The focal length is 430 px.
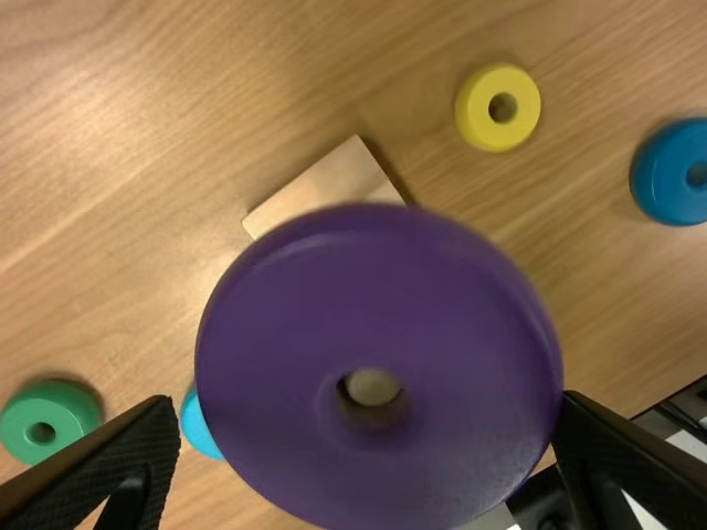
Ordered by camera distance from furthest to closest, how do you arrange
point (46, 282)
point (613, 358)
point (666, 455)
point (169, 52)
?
point (613, 358) → point (46, 282) → point (169, 52) → point (666, 455)

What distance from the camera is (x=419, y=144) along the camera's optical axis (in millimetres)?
264

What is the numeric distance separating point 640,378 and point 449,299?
32.1 centimetres

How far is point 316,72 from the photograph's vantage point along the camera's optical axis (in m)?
0.248

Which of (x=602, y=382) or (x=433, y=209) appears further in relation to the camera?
(x=602, y=382)

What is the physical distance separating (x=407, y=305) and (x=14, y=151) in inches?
10.73

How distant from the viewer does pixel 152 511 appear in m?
0.071

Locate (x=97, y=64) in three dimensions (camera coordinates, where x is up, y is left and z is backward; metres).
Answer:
(0.110, 0.144, -0.237)

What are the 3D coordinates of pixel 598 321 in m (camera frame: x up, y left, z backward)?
(-0.042, -0.172, -0.307)

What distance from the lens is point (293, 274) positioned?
8.2 cm

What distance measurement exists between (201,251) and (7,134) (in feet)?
0.406

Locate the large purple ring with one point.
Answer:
(277, 332)

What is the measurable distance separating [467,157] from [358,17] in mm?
103

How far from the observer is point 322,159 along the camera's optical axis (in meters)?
0.243

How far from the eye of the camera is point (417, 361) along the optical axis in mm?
86

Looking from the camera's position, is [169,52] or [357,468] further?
[169,52]

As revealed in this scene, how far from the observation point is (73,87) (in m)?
0.239

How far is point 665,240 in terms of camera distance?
11.60 inches
